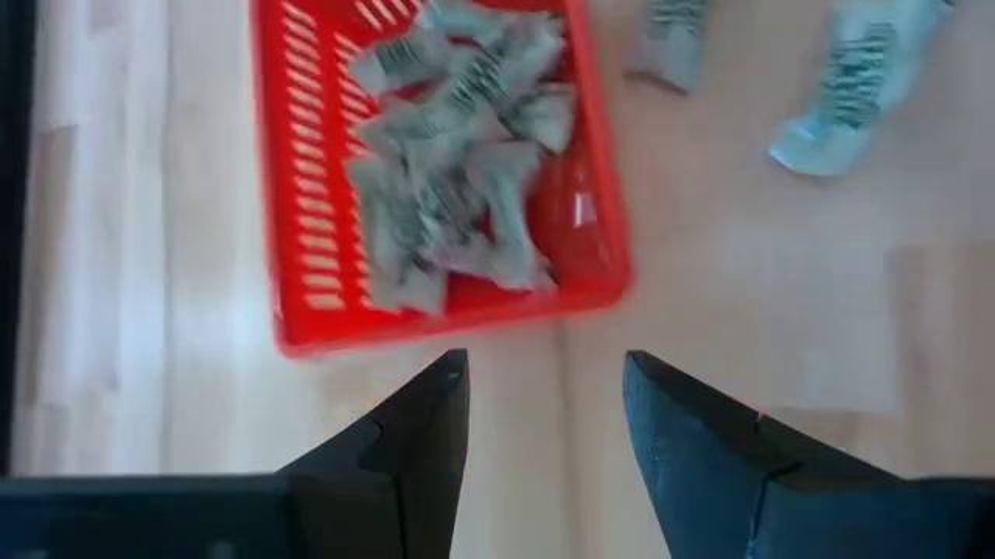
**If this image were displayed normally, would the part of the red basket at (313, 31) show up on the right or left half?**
left

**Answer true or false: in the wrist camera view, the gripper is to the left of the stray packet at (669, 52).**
true

